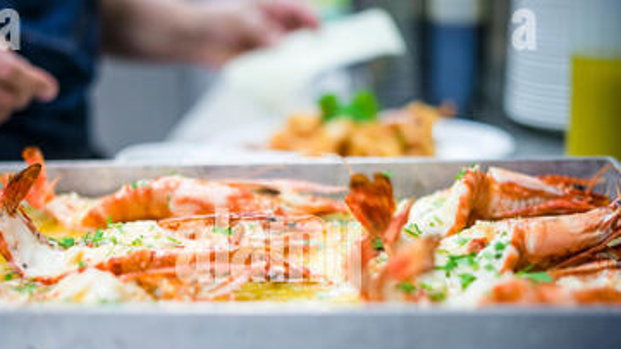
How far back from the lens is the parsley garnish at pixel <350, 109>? Roughly 95.4 cm
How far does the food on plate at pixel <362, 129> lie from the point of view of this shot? Roughly 92.2 cm
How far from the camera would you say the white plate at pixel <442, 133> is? Roughly 95.3 cm
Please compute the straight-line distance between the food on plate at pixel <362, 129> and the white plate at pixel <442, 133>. Roughly 8.0 cm
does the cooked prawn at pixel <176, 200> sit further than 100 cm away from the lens No
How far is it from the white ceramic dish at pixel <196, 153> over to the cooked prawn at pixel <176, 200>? Roughly 12.4 cm
